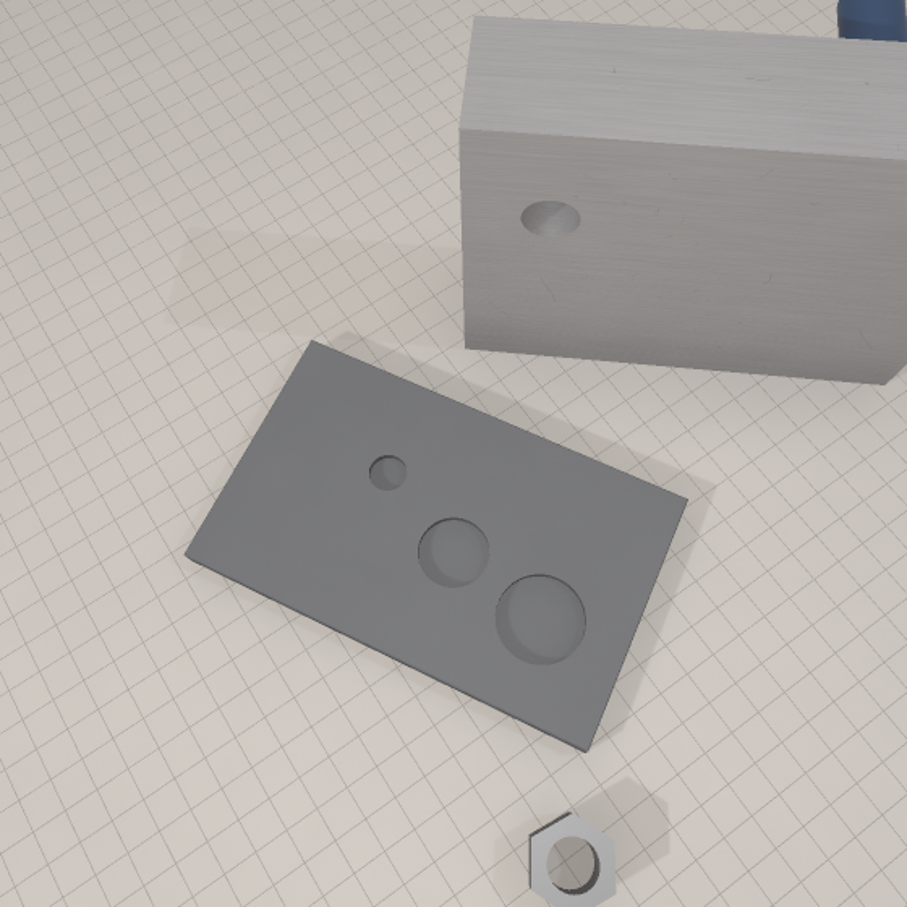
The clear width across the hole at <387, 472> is 14 millimeters.
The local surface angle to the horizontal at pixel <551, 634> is 0°.
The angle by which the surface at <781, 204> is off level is 90°.
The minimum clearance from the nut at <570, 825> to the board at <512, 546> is 19 millimeters.
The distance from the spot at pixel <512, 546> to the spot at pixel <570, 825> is 92 millimeters.
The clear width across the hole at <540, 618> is 31 millimeters.
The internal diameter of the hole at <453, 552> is 25 millimeters.
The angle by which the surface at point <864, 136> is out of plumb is 90°.
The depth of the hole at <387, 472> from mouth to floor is 4 millimeters.
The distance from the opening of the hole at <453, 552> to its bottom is 3 millimeters.
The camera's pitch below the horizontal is 69°.
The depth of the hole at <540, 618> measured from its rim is 3 millimeters.
